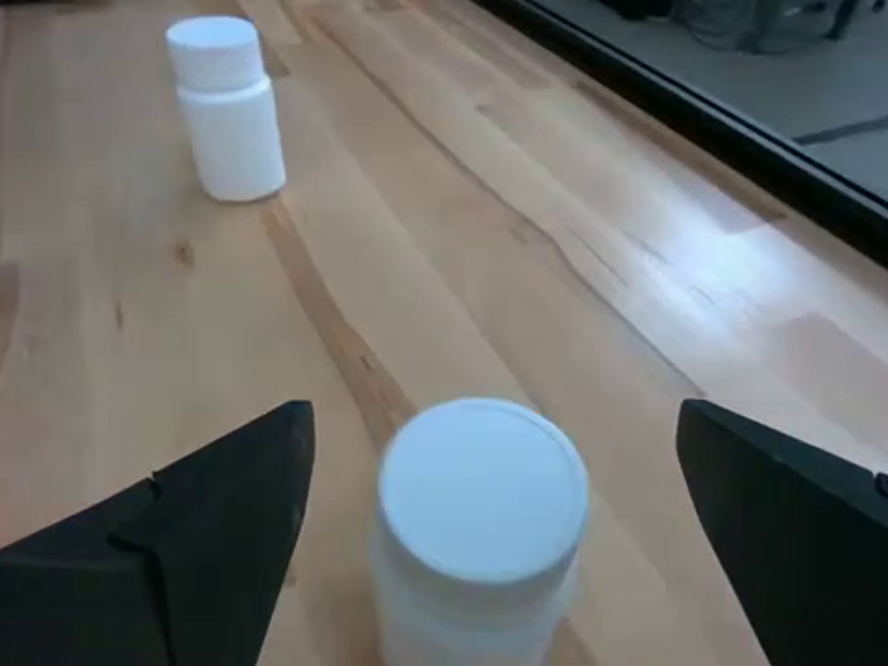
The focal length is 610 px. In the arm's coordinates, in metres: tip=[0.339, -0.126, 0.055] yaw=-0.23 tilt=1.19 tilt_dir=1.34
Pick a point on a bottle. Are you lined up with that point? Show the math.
Bottle: pixel (213, 43)
Where the gripper would land if it went straight down: (512, 433)
Error right in the picture ~ -0.107 m
Error up in the picture ~ 0.188 m
Picture right, in the arm's axes = (cos(yaw), sin(yaw)) = (cos(-0.23), sin(-0.23)) = (0.974, -0.228)
Picture up, in the arm's axes = (-sin(yaw), cos(yaw)) = (0.228, 0.974)
Move = error right * picture right + error up * picture up = -0.107 * (0.974, -0.228) + 0.188 * (0.228, 0.974) = (-0.061, 0.208) m
Target = tip + move = (0.339, -0.126) + (-0.061, 0.208) = (0.278, 0.082) m
Distance to move = sqrt((-0.061)**2 + 0.208**2) = 0.217 m
Lined up (within 0.02 m)? 0.217 >= 0.02, so no
